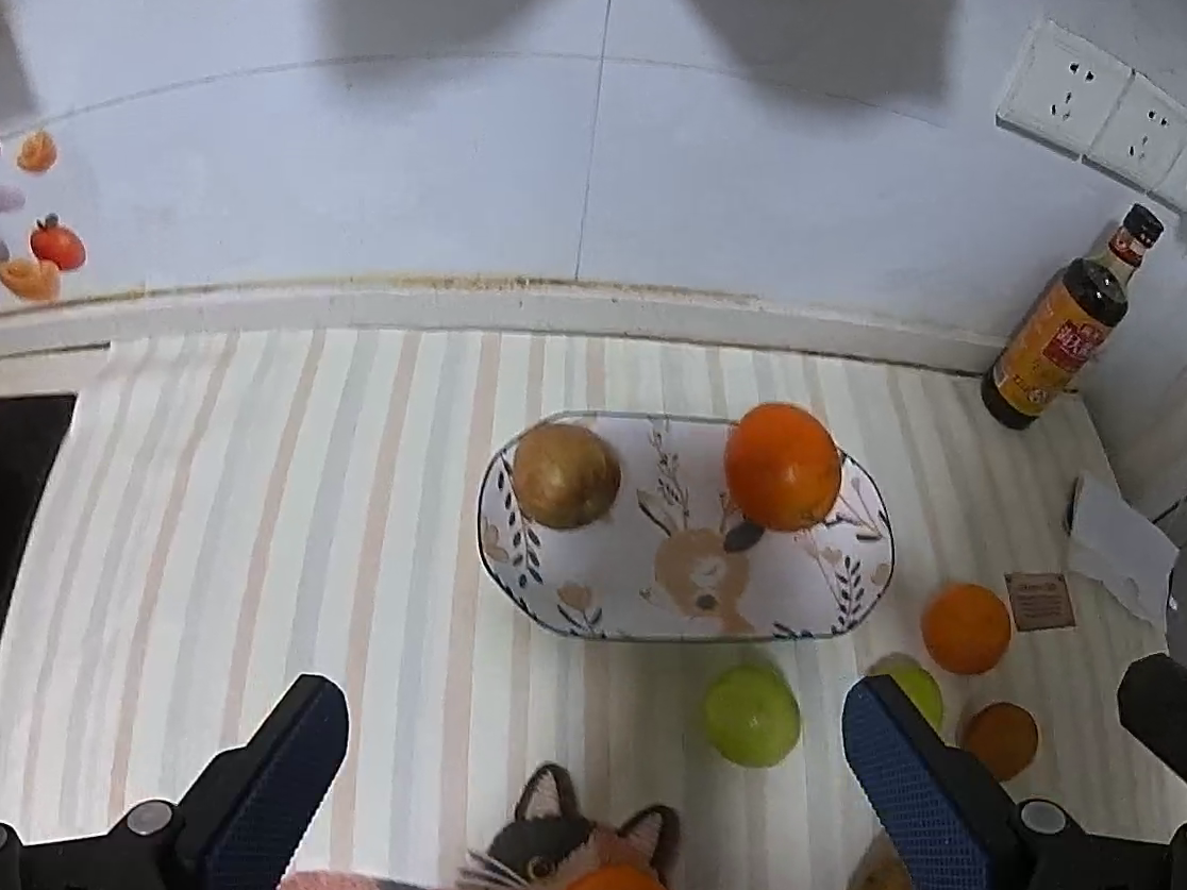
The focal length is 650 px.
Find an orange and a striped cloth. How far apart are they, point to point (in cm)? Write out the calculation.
Orange: at (779, 456), depth ~ 38.0 cm
Striped cloth: at (258, 508), depth ~ 40.7 cm
Offset in the image plane ~ 34.1 cm
Depth offset = 40.7 - 38.0 = 2.7 cm
Total distance = sqrt(offset in the image plane**2 + depth offset**2) = sqrt(34.1**2 + 2.7**2) = 34.2 cm
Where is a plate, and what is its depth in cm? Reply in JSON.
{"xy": [672, 567], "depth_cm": 41.0}
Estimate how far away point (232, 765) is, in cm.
7.9
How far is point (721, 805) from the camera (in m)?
0.346
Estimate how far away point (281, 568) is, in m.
0.389
